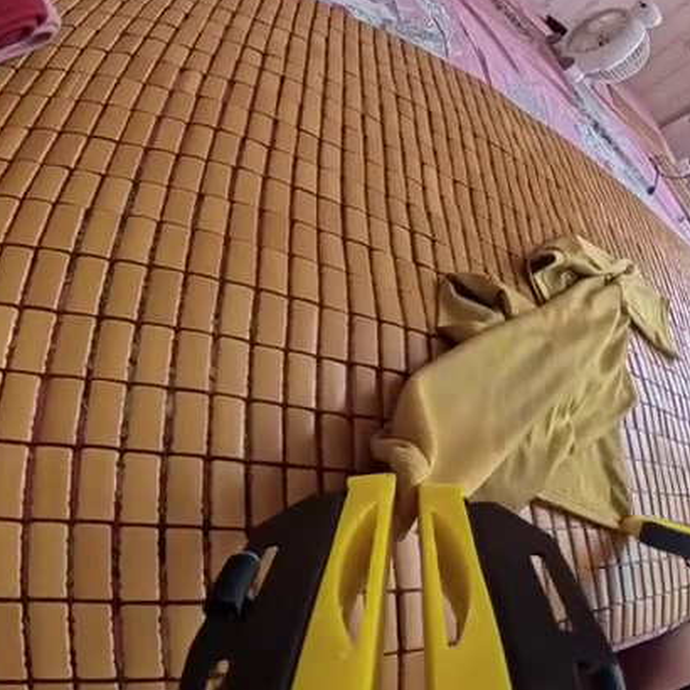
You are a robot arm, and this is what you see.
> Which one is closer to the lens, pixel (x=283, y=197) or pixel (x=571, y=307), in this image?
Pixel (x=283, y=197)
> Estimate the true distance between pixel (x=571, y=307) and pixel (x=440, y=423). A rough figure will do. Write numbers in words.
Two hundred twenty-four millimetres
> Work out whether pixel (x=648, y=512) or pixel (x=650, y=541) is the more distant one.
Pixel (x=648, y=512)
> How far is it from pixel (x=256, y=399) over to pixel (x=283, y=197)? A rough figure will do. Write numbers in words.
One hundred seventy-one millimetres
> How far is pixel (x=648, y=512) from pixel (x=138, y=660)? A rough figure will do. Write numbers in words.
Four hundred ninety-nine millimetres
